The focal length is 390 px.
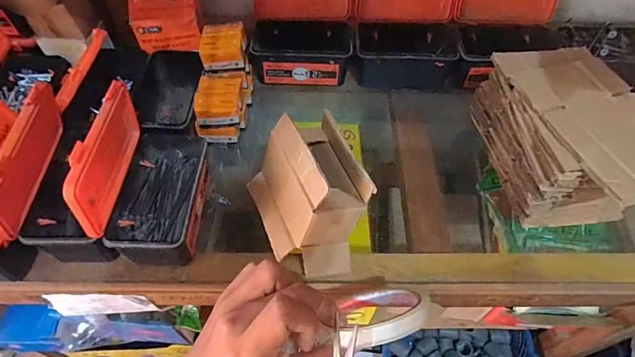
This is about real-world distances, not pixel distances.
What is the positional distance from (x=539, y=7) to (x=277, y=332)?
1.967 feet

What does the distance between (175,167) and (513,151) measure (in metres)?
0.388

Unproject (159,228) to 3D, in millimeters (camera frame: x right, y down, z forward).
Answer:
(-163, 51, 399)

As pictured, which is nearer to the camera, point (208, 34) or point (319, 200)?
point (319, 200)

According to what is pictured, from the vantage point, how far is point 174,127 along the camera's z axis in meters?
0.464

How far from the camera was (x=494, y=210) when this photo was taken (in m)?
0.660

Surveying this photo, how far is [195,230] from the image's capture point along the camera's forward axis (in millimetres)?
424

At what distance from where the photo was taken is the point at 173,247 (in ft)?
1.216

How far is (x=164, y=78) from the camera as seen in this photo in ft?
1.904

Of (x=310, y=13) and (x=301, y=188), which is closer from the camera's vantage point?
(x=301, y=188)

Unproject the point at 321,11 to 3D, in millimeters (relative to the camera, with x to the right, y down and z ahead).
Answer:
(6, -247, 592)

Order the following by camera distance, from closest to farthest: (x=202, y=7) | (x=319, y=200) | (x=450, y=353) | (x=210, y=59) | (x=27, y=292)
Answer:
(x=319, y=200)
(x=27, y=292)
(x=210, y=59)
(x=202, y=7)
(x=450, y=353)

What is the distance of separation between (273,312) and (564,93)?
388mm

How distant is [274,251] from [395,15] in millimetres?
405

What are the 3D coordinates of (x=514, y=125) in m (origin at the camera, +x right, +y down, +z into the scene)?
(0.220, -0.059, 0.444)

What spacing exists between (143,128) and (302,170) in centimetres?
20.3

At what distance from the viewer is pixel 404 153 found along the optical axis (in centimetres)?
52.6

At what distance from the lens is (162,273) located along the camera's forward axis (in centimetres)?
41.1

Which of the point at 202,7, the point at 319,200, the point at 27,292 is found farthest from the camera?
the point at 202,7

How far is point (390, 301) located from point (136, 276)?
263 mm

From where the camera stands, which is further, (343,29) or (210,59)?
(343,29)

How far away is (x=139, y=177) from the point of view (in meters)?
0.433

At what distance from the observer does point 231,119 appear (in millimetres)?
490
